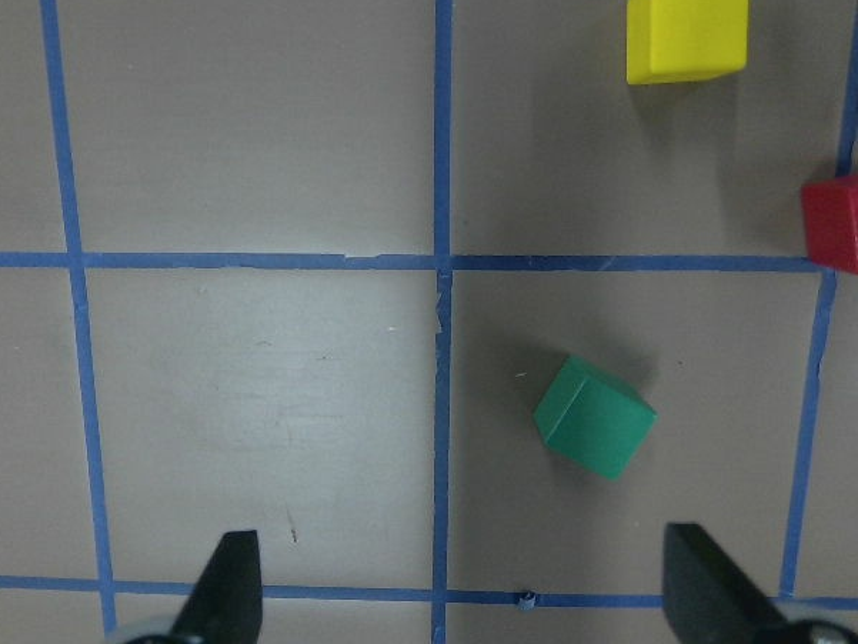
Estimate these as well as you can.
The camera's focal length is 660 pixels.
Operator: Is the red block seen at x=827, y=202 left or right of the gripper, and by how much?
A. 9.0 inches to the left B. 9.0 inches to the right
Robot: B
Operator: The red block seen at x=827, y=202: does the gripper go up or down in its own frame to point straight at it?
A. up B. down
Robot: A
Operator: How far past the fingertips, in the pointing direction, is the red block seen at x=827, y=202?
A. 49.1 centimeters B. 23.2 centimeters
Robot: B
